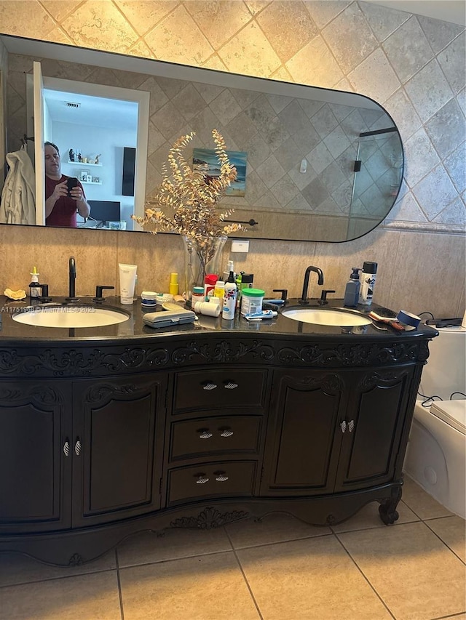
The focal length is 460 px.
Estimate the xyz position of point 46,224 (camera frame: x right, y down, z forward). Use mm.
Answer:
(-747, -341, 1827)

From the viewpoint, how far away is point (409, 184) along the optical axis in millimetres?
2328

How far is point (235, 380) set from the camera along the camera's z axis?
171 centimetres

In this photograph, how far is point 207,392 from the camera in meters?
1.69

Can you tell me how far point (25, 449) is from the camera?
1501 millimetres

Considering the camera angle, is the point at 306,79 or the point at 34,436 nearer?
the point at 34,436

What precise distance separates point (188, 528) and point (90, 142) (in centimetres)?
162

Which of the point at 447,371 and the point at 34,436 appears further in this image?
the point at 447,371

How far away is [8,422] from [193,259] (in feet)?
3.04

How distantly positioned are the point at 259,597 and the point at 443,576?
0.77 m

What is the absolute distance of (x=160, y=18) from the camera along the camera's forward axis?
1.80 m

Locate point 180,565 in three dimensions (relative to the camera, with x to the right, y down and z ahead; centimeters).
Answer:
(-20, 99, 178)

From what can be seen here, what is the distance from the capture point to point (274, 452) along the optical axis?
5.98 feet

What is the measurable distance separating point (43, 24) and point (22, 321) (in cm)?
110

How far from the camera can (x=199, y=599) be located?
5.39ft

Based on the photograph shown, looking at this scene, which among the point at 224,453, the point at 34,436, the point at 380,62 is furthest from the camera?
the point at 380,62

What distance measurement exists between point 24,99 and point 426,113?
1.84m

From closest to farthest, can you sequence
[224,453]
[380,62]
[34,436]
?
[34,436] < [224,453] < [380,62]

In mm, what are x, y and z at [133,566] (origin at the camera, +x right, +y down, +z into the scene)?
(-381, 986, 1753)

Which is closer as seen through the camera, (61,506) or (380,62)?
(61,506)

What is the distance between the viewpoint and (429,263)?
2500 millimetres

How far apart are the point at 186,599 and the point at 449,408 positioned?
143cm

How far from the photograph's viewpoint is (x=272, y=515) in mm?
2082
